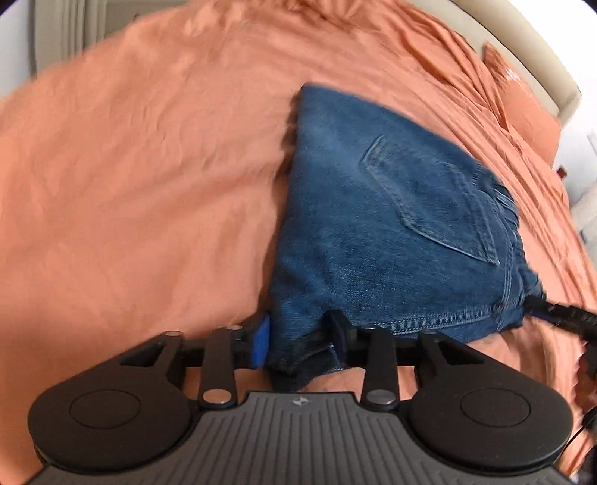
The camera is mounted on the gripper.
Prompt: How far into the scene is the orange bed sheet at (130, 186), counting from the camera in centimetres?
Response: 14.0

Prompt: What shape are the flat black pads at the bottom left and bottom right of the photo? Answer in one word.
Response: round

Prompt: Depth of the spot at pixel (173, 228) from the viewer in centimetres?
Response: 14.1

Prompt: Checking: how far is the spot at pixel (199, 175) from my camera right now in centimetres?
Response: 16.4

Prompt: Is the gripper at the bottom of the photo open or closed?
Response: closed on the denim fabric

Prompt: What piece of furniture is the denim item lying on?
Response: a bed

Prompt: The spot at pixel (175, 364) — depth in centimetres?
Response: 7.6

